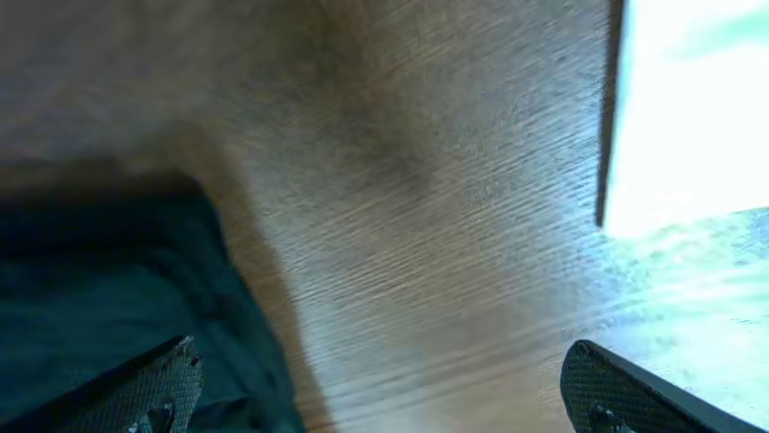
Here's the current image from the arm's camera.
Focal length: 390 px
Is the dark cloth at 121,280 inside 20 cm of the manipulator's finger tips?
yes

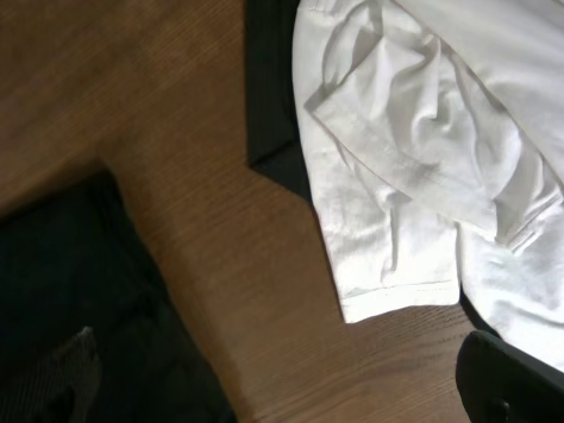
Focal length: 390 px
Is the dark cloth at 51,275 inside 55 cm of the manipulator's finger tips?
yes

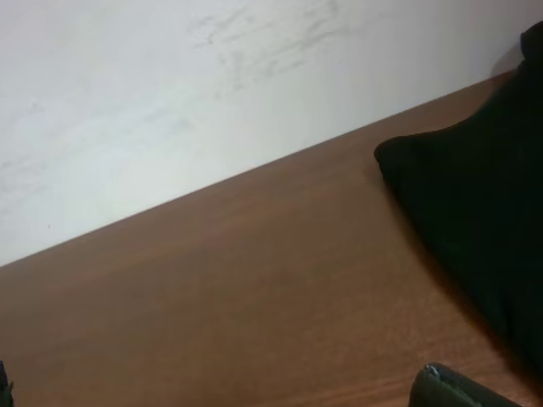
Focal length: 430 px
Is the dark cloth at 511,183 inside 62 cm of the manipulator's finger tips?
yes

